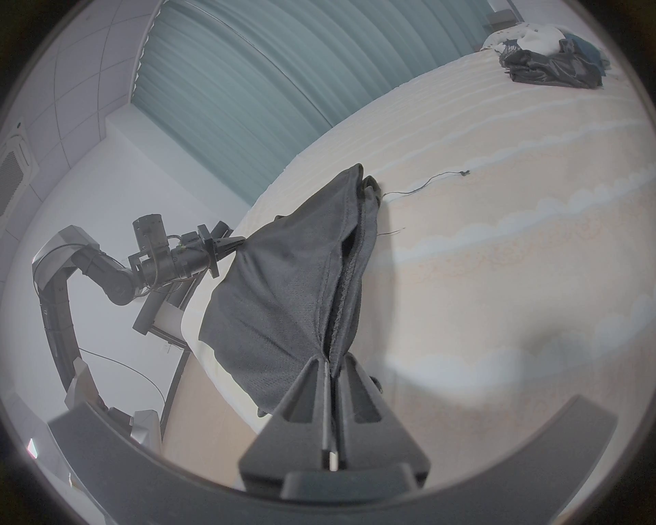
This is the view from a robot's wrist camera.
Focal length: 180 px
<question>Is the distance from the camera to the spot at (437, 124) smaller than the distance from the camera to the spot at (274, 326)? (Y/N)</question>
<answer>N</answer>
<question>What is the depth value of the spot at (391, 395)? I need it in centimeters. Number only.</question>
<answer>6.9</answer>
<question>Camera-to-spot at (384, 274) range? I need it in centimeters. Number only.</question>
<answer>11.8</answer>
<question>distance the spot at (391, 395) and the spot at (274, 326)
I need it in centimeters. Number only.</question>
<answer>10.2</answer>
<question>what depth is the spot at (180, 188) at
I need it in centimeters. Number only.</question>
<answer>170.5</answer>
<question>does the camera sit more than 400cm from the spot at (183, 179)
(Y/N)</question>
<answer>N</answer>
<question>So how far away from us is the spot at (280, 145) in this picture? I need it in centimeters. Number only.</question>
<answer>155.6</answer>
